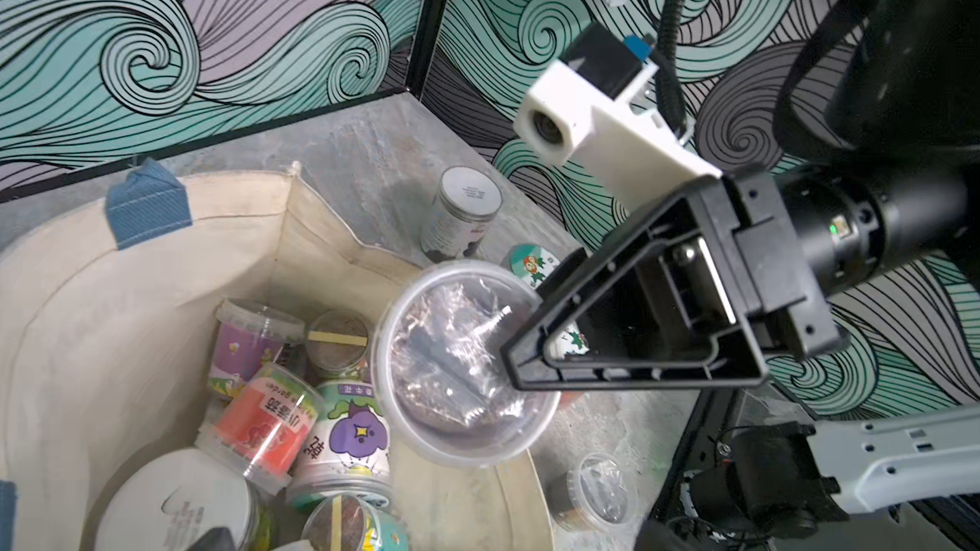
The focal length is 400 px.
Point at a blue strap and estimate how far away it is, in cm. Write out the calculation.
Location: (146, 203)
Edge pixels: (134, 171), (157, 236)
Span in pixels = sqrt((157 - 134)^2 + (236 - 171)^2) = 69 px
Actual span: about 3.5 cm
Depth = focal length * actual span / span in pixels = 400 * 3.5 / 69 = 20.3 cm
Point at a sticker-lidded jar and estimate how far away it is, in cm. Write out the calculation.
Location: (467, 203)
Edge pixels: (431, 207), (486, 227)
Span in pixels = sqrt((486 - 431)^2 + (227 - 207)^2) = 59 px
Actual span: about 7.6 cm
Depth = focal length * actual span / span in pixels = 400 * 7.6 / 59 = 51.5 cm
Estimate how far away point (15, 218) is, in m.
0.420
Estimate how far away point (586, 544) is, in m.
0.412
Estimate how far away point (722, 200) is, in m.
0.134
